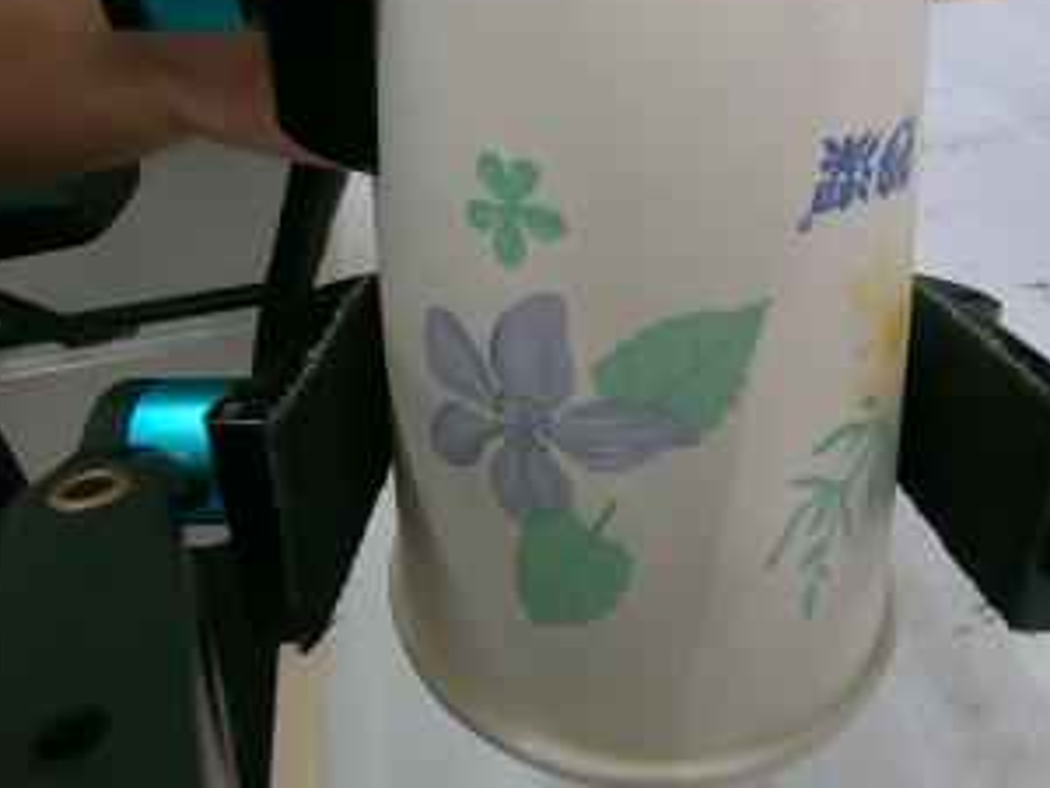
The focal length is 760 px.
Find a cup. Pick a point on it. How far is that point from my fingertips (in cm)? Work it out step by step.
Where the fingertips would meet: at (633, 425), depth ≈ 11.2 cm
Cup: at (621, 299), depth ≈ 7.4 cm
Ahead = object depth − fingertip depth = 7.4 − 11.2 = -3.8 cm
Right of the fingertips ≈ -0.4 cm
Down from the fingertips ≈ -1.5 cm
Total distance = √(ahead² + right² + down²) = √((-3.8)² + (-0.4)² + (-1.5)²) = 4.1 cm
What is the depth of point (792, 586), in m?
0.086
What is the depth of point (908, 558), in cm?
19.7
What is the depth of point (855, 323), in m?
0.080
